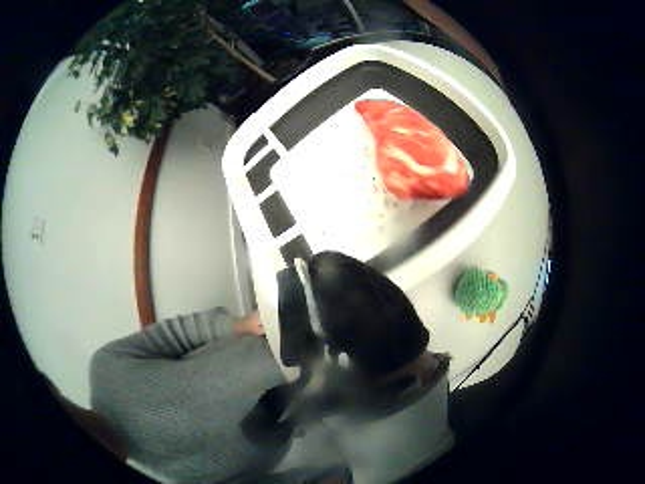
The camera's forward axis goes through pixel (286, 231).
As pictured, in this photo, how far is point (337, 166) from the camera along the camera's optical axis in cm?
17.4

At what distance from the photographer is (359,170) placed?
15.9 cm

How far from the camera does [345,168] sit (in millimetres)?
169

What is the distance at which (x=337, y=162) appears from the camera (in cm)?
17.4

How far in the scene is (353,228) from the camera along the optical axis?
15.7 centimetres

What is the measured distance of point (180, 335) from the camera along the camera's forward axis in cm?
34.5

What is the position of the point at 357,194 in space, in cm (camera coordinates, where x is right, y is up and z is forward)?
(7.8, 4.0, 15.9)

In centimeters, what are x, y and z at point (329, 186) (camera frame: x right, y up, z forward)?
(5.1, 5.3, 17.7)

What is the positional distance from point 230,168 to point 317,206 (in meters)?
0.152

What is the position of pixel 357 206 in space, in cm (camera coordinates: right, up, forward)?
(7.6, 2.7, 15.7)

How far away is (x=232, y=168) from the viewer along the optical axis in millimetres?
230

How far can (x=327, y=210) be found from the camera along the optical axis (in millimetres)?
175

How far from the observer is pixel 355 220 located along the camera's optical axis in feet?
0.515
